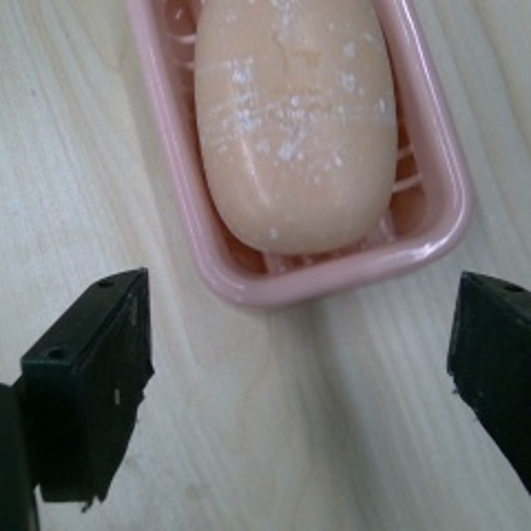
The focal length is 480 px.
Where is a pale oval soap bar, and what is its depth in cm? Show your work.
Location: (295, 89)
Opposite edges: (200, 127), (394, 127)
Span in the image = 394 − 200 = 194 px
Physical span ≈ 5.5 cm
Distance from the camera = focal length × physical span ÷ span in the image = 480 × 5.5 ÷ 194 = 13.6 cm
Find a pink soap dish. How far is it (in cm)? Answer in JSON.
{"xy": [255, 279], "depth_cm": 14.0}
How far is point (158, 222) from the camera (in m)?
0.175
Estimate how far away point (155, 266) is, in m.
0.173
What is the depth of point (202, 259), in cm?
14.0
